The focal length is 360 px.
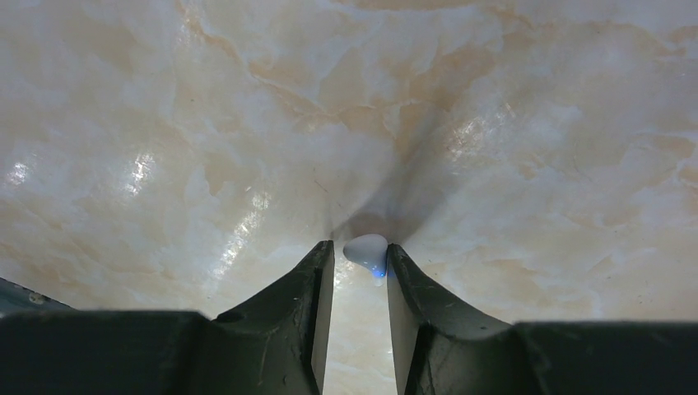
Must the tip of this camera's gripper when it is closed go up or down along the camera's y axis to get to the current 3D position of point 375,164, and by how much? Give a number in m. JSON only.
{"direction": "up", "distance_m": 0.031}

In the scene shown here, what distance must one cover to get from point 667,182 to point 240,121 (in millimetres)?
150

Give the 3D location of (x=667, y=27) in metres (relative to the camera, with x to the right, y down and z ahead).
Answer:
(0.085, -0.046, 0.096)

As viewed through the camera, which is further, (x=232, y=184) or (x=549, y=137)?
(x=232, y=184)

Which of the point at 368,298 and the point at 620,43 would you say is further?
the point at 368,298

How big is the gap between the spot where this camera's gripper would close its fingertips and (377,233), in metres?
0.01

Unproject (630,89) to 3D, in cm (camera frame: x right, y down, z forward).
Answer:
(8.3, -3.3, 10.6)

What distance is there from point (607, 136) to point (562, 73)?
0.03 metres

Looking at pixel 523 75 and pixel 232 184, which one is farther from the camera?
pixel 232 184

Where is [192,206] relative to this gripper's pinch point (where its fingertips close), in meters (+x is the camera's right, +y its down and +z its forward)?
(-0.070, -0.016, 0.003)

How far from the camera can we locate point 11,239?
17.9 cm

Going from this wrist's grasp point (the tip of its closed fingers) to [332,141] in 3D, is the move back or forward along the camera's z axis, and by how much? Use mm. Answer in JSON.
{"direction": "back", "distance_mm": 22}

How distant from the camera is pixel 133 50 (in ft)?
0.38

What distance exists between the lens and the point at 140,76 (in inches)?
4.74

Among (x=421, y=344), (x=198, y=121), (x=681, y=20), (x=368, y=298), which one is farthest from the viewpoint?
(x=368, y=298)

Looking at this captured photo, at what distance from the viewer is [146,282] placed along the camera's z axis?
0.19 m

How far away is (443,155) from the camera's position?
4.93 inches

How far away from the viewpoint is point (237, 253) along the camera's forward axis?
0.17 m

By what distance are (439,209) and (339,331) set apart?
0.317 ft

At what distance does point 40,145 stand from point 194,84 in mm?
78

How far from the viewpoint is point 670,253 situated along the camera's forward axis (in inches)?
5.47

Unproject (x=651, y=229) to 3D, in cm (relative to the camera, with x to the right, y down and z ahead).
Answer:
(11.3, 1.2, 13.4)

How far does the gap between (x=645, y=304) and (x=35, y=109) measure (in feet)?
0.87

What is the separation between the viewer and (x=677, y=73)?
10.2cm

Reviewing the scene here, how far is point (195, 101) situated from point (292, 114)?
35mm

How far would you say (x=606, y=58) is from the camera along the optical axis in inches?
4.00

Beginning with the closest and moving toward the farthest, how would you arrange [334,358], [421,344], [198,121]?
[421,344] < [198,121] < [334,358]
